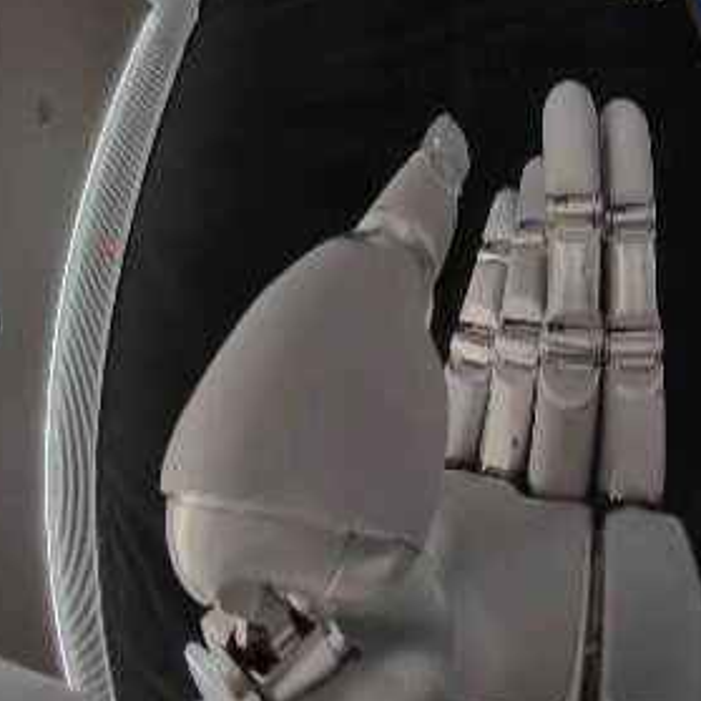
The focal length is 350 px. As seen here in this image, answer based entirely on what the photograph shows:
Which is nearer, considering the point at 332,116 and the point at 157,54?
the point at 332,116

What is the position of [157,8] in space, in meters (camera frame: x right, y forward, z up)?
(-0.940, 1.099, 1.144)

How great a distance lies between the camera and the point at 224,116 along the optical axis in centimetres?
101.0

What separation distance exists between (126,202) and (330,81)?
1.001 metres

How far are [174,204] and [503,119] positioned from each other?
1.067 metres

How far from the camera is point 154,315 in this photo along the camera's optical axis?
3.538ft

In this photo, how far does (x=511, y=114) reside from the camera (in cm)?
57.2

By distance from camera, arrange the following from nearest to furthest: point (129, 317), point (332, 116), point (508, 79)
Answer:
point (508, 79) < point (332, 116) < point (129, 317)

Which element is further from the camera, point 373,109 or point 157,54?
point 157,54

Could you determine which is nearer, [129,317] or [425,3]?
[425,3]

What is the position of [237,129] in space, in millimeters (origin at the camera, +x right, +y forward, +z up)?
(-376, 965, 537)

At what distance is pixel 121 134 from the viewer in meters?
1.178

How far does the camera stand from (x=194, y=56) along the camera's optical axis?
1193 millimetres

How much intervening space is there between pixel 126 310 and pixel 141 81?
2.589 ft

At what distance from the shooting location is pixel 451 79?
25.41 inches

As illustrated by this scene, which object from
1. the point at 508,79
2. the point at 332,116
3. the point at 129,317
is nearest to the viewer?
the point at 508,79

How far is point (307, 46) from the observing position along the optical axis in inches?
34.31

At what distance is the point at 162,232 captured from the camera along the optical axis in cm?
111.0

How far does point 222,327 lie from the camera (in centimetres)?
90.1

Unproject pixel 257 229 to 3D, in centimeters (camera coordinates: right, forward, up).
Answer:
(-25.0, 87.0, 24.5)

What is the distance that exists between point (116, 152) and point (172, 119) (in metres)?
0.273

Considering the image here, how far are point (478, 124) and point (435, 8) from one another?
1.134 ft

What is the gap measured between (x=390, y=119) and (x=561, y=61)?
40.6 centimetres
